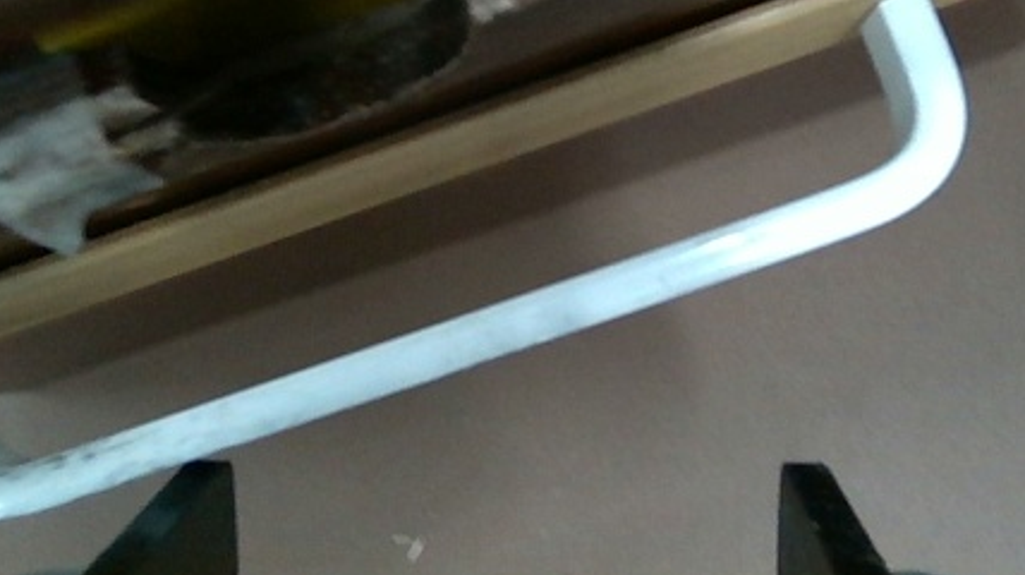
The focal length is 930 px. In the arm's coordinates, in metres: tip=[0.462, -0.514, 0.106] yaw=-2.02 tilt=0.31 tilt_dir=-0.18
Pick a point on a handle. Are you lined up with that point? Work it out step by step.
Handle: pixel (508, 319)
Spot straight below the gripper: (564, 449)
Offset right in the picture ≈ 0.005 m (measured in the arm's xy plane; from this camera angle, the point appears left of the landing spot)
Offset up in the picture ≈ 0.033 m
Picture right, in the arm's axes = (cos(yaw), sin(yaw)) = (cos(-2.02), sin(-2.02)) = (-0.434, -0.901)
Picture up, in the arm's axes = (-sin(yaw), cos(yaw)) = (0.901, -0.434)
Move = offset right · picture right + offset up · picture up = 0.005 · (-0.434, -0.901) + 0.033 · (0.901, -0.434) = (0.028, -0.019) m
New position = tip + move = (0.462, -0.514) + (0.028, -0.019) = (0.490, -0.533) m
Distance to move = √(0.028² + (-0.019)²) = 0.034 m
Lined up (within 0.02 m)? 0.034 ≥ 0.02, so no
